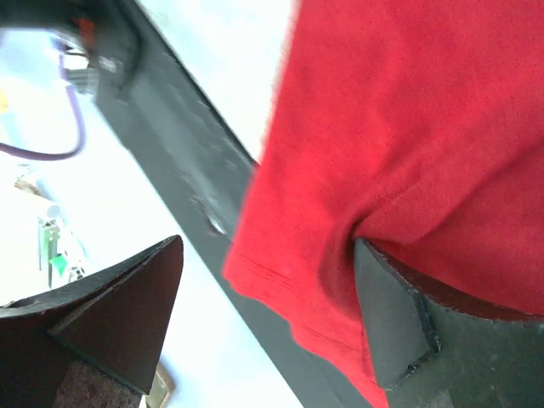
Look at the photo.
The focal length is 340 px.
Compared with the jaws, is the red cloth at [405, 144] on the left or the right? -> Right
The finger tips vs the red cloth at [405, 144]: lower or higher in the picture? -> Lower
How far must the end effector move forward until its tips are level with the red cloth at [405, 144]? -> Approximately 0.030 metres
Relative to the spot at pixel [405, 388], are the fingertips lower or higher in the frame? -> Higher
